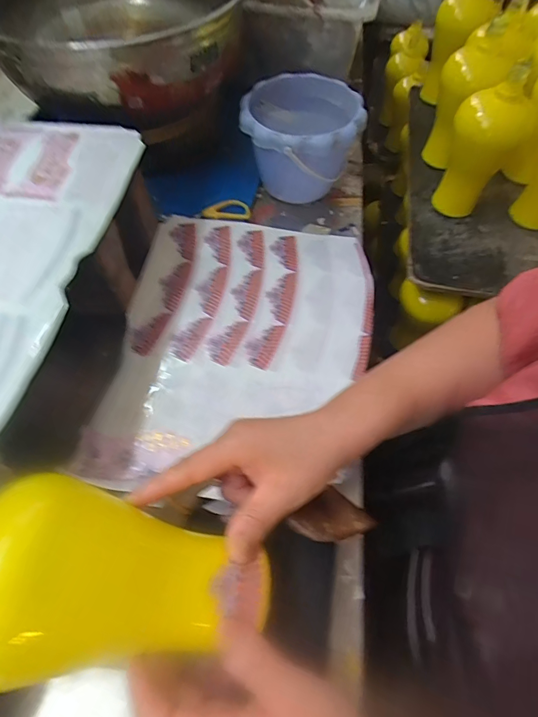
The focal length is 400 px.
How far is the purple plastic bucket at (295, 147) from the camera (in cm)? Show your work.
Edges: (302, 73), (302, 204)
Physical size ≈ 18.0 cm
Size in pixels = 204 − 73 = 131 px
Depth = focal length × physical size ÷ size in pixels = 400 × 18.0 ÷ 131 = 55.0 cm
